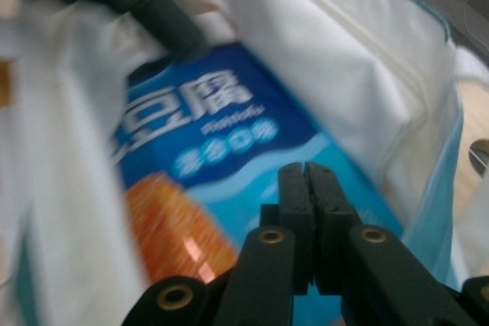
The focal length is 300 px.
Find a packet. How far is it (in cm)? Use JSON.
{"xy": [215, 128], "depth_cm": 17.5}
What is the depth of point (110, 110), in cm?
18.4
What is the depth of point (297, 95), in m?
0.190
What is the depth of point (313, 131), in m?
0.178
